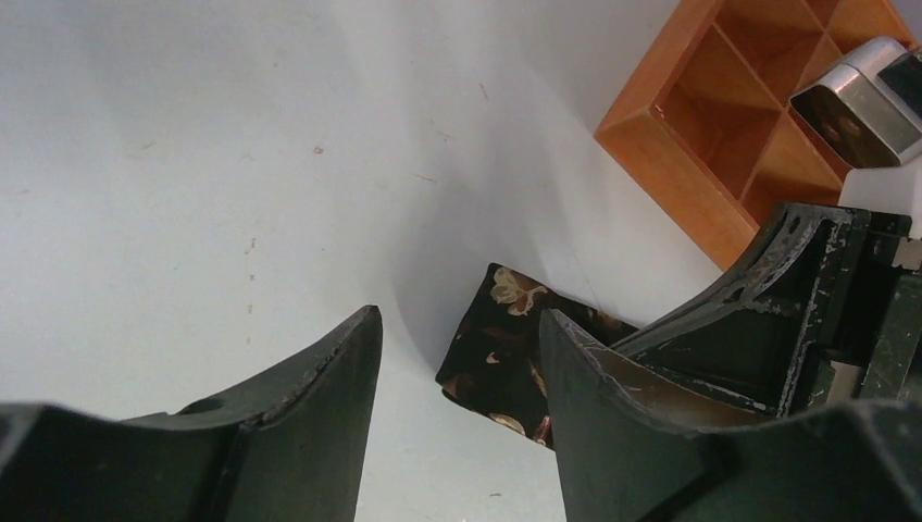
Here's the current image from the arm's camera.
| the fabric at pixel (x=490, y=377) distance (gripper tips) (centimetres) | 11.7 |
